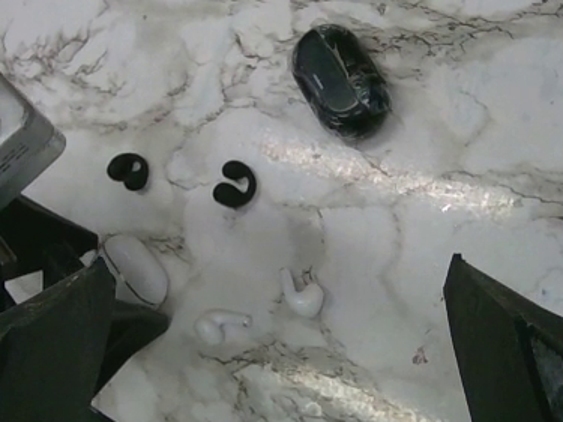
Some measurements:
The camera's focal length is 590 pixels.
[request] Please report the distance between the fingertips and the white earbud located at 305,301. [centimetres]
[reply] Roughly 15.5 cm.
